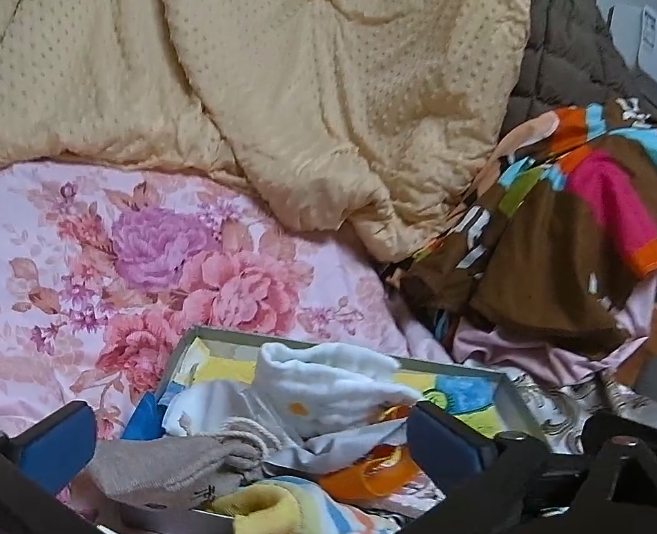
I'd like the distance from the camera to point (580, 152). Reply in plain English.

From where the picture was taken, point (580, 152) is about 632 millimeters away.

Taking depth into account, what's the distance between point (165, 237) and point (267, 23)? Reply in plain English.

In the real scene, point (165, 237) and point (267, 23) are separated by 500 millimeters, point to point.

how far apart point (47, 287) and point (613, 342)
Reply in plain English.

The distance separating point (47, 287) and point (613, 342) is roughly 630 millimeters.

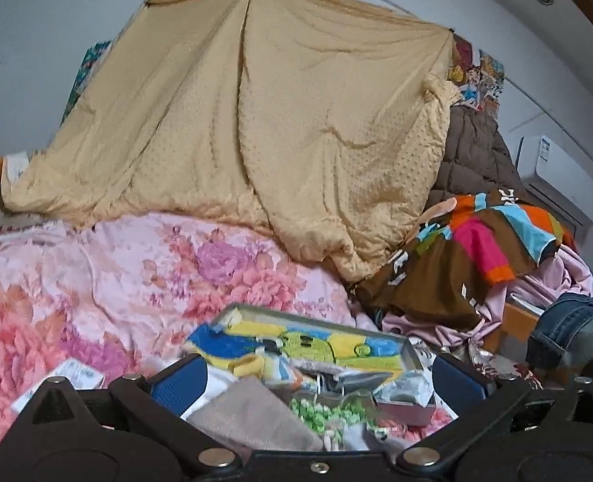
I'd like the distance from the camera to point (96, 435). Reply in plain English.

From where the picture was taken, point (96, 435) is about 58 millimeters away.

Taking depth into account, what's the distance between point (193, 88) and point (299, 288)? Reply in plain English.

In the real scene, point (193, 88) and point (299, 288) are separated by 689 millimeters, point to point.

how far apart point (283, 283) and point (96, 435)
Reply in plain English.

The distance separating point (283, 283) and point (96, 435) is roughly 731 millimeters.

